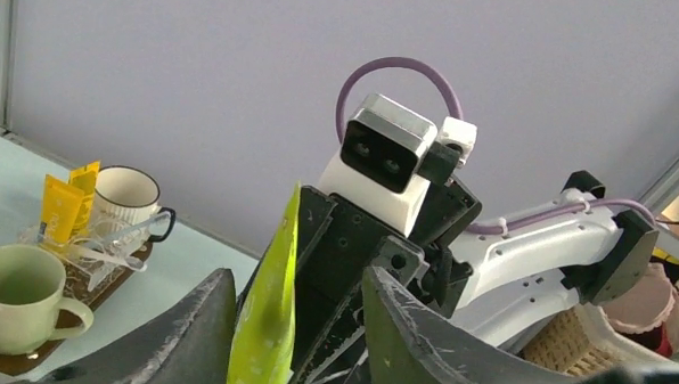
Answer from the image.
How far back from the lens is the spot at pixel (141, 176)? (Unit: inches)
approximately 26.4 in
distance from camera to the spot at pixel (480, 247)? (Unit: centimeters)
approximately 42.5 cm
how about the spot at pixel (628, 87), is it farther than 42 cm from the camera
yes
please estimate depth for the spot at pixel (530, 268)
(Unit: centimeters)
approximately 44.9 cm
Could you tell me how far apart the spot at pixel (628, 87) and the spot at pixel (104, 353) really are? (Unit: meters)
approximately 0.774 m
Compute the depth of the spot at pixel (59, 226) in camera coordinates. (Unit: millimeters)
approximately 528 mm
